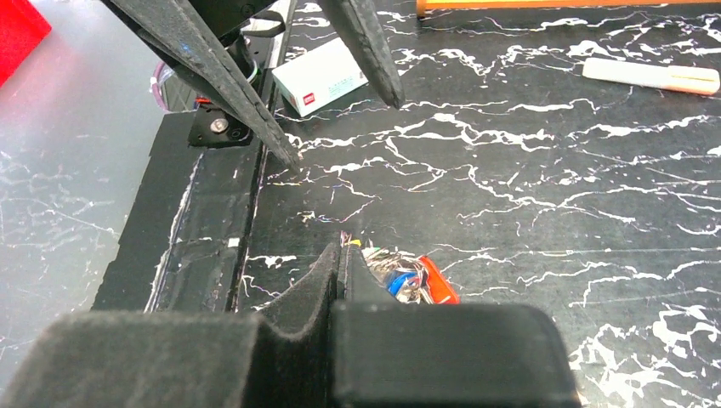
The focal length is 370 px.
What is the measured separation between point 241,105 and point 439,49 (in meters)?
0.383

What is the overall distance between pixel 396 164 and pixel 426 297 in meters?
0.135

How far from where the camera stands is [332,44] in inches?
16.26

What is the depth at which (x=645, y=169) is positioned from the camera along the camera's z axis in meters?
0.324

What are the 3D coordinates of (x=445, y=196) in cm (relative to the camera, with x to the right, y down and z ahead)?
(7.6, -1.0, 33.1)

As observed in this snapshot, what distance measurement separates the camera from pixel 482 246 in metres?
0.301

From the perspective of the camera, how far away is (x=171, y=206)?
35.5 centimetres

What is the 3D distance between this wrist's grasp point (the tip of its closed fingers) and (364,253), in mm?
162

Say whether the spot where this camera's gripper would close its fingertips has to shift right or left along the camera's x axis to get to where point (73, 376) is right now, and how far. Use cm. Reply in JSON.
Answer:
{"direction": "left", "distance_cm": 1.6}

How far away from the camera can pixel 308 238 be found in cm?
32.3

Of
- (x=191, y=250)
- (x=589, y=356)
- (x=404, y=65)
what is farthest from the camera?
(x=404, y=65)

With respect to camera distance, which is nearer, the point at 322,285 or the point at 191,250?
the point at 322,285

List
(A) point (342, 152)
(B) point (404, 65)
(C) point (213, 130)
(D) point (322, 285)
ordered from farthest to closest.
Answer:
(B) point (404, 65) > (C) point (213, 130) > (A) point (342, 152) > (D) point (322, 285)

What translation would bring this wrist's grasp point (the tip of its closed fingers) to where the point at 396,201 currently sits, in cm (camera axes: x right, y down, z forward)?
(4.0, -2.4, 18.5)

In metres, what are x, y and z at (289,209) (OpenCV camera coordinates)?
(-0.066, 0.002, 0.341)

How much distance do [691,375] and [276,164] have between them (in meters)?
0.363

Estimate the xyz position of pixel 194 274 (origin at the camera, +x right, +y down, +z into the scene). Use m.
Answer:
(-0.145, 0.058, 0.318)

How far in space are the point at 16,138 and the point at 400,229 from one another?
476 millimetres

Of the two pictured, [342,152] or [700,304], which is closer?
[700,304]

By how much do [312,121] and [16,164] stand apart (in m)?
0.342

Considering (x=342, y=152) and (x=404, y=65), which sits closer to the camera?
(x=342, y=152)

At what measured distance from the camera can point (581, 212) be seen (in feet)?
1.013

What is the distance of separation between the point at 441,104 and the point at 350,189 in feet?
0.465

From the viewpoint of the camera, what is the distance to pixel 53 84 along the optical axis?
1.606 ft

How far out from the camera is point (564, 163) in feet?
1.104

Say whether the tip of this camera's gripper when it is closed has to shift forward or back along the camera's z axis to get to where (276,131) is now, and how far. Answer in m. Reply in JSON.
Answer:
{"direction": "back", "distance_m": 0.023}

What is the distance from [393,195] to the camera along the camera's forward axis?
1.107 ft
